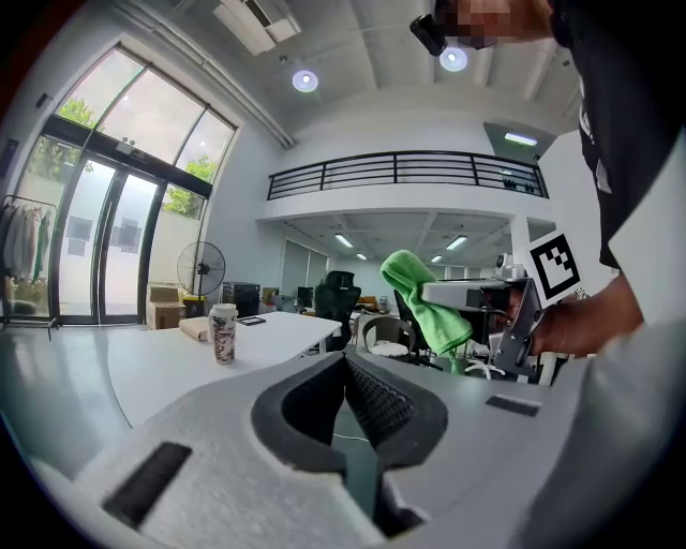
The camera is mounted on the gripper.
Prompt: What is the Euclidean distance between the cloth at pixel <421, 307> and the spot at <348, 125>?
a) 299 cm
b) 478 cm
Response: b

Prompt: What is the Euclidean distance between the spot at <203, 261> and the container at pixel <223, 332>?
a) 418 cm
b) 1226 cm
c) 716 cm
d) 244 cm
Response: d

Prompt: What is the Euclidean distance between the spot at <205, 237> and the spot at <309, 265>?
a) 179 cm
b) 392 cm
Response: b

Prompt: What is the Euclidean distance between the spot at <225, 278> and the spot at <417, 236>?
a) 491 cm
b) 832 cm
c) 171 cm
d) 289 cm
Response: a

Prompt: Ranking the cloth at pixel <421, 307> and the container at pixel <223, 332> by distance from the camera, which comes out farther?
a) the container
b) the cloth
Response: a

Prompt: Say which is nearer to the lens: the spot at <225, 278> or the spot at <309, 265>.
a) the spot at <309, 265>
b) the spot at <225, 278>
Response: b

Prompt: Say the depth of the spot at <205, 237>.
a) 249 cm
b) 143 cm
Response: a

